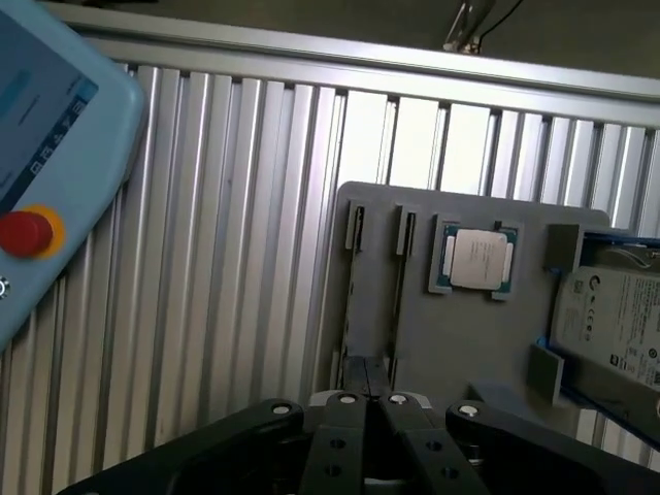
The teach pendant at (41, 155) — depth?
27.5 cm.
What distance is the processor chip at (479, 258) from the camera at?
29.3 cm.
Estimate how far from the lens the point at (526, 268) is.
30.6 cm.
